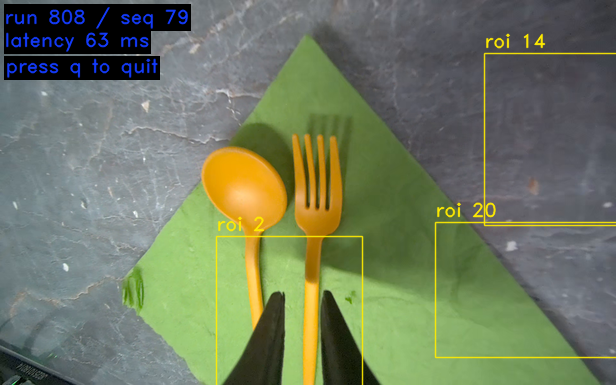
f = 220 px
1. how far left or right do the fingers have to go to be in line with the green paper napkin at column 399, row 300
5 centimeters right
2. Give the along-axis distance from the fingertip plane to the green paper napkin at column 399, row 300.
1 centimeter
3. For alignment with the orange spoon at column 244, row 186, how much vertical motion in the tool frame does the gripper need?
4 centimeters up
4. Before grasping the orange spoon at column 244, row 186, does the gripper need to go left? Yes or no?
yes
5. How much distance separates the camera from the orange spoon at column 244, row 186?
10 centimeters
